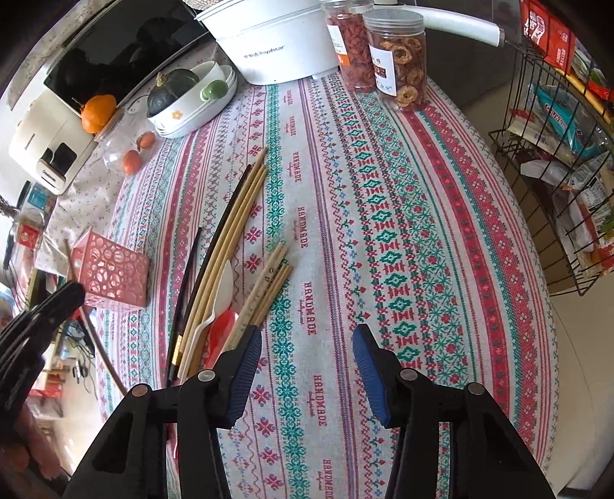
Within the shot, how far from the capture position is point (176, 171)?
291mm

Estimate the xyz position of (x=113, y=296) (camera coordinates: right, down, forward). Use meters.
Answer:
(-0.214, 0.029, 0.192)

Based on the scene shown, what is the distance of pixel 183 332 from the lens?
0.202 metres

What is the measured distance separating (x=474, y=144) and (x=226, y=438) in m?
0.366

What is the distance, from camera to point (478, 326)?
13.2cm

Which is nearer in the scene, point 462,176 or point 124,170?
point 462,176

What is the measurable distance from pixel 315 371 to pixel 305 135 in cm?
23.4

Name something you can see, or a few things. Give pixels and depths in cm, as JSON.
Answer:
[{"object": "pink holder", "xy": [111, 272], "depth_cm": 19.6}]

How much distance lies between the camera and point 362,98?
0.744 feet

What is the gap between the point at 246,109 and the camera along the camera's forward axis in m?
0.285

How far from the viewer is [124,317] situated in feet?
0.821

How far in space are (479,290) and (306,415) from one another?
6.17 inches

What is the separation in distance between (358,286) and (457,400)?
4.51 inches

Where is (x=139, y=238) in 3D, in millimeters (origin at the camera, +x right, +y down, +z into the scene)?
(-246, -46, 277)

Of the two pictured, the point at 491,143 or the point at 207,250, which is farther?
the point at 491,143

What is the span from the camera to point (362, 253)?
17.7 cm

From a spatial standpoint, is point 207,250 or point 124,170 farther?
point 124,170

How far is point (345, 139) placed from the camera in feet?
0.707
